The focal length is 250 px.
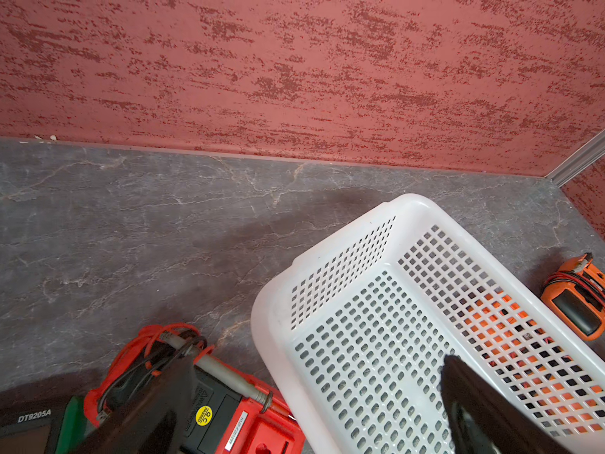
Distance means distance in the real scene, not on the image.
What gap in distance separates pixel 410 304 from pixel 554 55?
45.5cm

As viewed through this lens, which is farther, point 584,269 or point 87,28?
point 584,269

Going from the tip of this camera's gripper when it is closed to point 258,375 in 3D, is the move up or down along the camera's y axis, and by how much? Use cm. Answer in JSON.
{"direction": "down", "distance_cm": 9.6}

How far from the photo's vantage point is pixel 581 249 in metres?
0.500

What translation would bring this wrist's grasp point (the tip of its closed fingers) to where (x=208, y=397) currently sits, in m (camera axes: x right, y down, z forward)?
(-0.081, 0.080, 0.118)

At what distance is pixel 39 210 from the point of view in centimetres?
32.3

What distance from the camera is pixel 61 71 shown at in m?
0.336

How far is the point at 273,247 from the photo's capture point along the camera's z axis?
36.0 centimetres

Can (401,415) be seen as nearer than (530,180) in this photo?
Yes

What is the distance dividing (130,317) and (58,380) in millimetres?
67

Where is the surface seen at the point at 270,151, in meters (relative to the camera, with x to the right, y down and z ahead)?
(-0.058, -0.132, 0.480)

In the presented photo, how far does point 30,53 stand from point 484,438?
1.686 ft

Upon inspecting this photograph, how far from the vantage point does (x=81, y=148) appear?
0.384 metres

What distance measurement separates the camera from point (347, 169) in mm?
479

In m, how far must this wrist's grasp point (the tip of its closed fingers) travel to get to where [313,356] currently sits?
0.214

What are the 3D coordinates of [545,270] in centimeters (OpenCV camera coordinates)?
(44.9, 7.5, 44.7)

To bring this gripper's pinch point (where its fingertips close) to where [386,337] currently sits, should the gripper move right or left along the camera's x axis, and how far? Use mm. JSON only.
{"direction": "right", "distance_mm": 103}

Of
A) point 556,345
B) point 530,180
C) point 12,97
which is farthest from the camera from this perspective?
point 530,180

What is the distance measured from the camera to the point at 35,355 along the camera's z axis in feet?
0.819

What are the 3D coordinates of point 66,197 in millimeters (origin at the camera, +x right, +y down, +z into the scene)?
(-297, -35, 339)

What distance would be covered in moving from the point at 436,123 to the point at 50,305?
2.008ft

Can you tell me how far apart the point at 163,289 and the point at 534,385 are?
0.432 m

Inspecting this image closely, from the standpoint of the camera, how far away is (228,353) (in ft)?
0.913

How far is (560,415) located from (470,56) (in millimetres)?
455

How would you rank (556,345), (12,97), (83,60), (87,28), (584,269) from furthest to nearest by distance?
(584,269)
(12,97)
(83,60)
(87,28)
(556,345)

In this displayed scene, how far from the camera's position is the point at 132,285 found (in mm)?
298

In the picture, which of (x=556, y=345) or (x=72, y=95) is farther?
(x=72, y=95)
